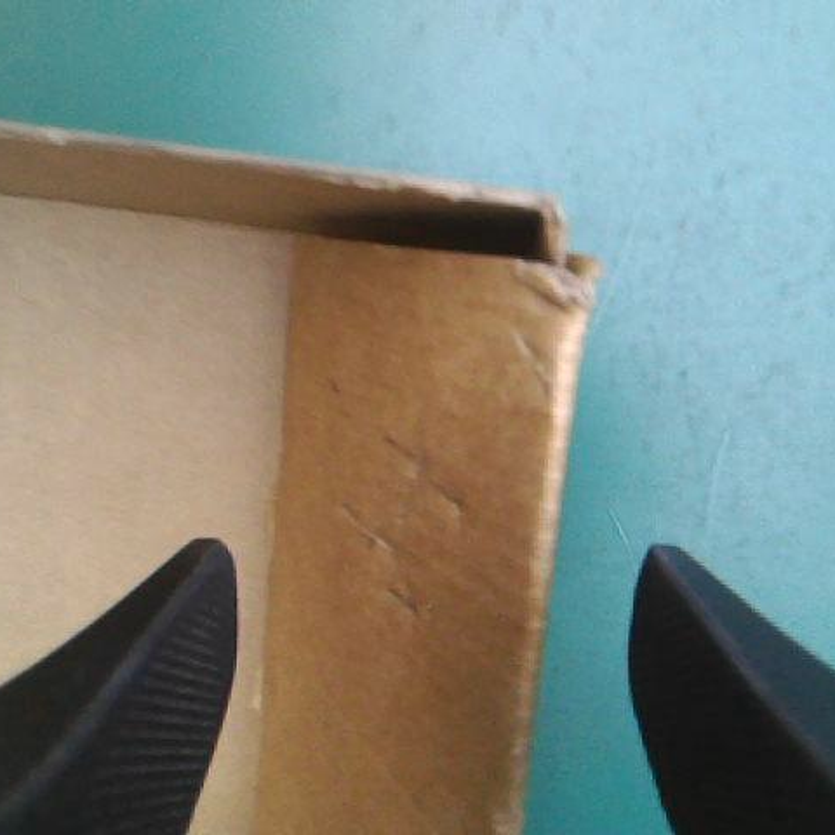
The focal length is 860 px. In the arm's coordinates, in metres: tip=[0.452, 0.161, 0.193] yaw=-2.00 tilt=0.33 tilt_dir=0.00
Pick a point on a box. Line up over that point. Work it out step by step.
Box: at (141, 348)
Where the gripper would land: (482, 477)
Gap right in the picture ≈ -0.089 m
Gap up in the picture ≈ 0.032 m
Picture right, in the arm's axes = (cos(yaw), sin(yaw)) = (cos(-2.00), sin(-2.00)) = (-0.416, -0.909)
Picture up, in the arm's axes = (-sin(yaw), cos(yaw)) = (0.909, -0.416)
Move = gap right × picture right + gap up × picture up = -0.089 × (-0.416, -0.909) + 0.032 × (0.909, -0.416) = (0.066, 0.068) m
Goal = tip + move = (0.452, 0.161) + (0.066, 0.068) = (0.518, 0.229) m
Length of the move = √(0.066² + 0.068²) = 0.095 m
Lined up before moving (within 0.02 m)? 0.095 ≥ 0.02, so no
